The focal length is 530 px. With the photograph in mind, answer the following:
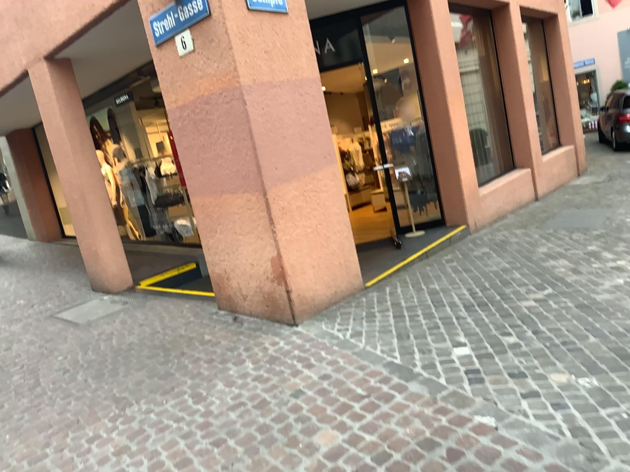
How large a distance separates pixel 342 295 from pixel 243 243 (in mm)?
970

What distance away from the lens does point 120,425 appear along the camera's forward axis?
3.02m

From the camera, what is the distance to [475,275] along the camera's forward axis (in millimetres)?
4727

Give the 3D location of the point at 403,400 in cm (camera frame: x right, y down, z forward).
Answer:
(48, 83, 268)

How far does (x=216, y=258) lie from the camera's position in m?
4.52

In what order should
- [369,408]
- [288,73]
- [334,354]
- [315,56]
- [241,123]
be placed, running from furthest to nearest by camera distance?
[315,56] > [288,73] > [241,123] > [334,354] > [369,408]

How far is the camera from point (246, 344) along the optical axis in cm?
385

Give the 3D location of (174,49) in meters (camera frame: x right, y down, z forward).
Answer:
(-1.05, -1.46, 4.12)

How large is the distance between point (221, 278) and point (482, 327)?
7.13 feet

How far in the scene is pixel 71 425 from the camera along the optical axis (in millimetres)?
3129

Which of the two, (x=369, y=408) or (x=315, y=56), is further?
(x=315, y=56)

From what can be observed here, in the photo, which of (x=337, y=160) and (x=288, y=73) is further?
(x=337, y=160)

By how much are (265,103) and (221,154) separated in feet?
1.71

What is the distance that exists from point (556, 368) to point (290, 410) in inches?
55.4

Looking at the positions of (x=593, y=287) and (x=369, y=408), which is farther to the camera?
(x=593, y=287)

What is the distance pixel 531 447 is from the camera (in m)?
2.14

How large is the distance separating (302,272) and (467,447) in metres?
2.14

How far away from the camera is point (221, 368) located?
351 cm

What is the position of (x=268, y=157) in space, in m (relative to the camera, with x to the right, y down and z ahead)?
(-0.31, -0.59, 3.95)

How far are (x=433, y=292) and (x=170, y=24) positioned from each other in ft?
9.78

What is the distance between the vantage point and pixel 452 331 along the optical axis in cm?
346

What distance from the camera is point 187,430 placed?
9.27 feet

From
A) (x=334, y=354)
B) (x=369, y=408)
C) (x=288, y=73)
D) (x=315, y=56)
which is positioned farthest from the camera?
(x=315, y=56)
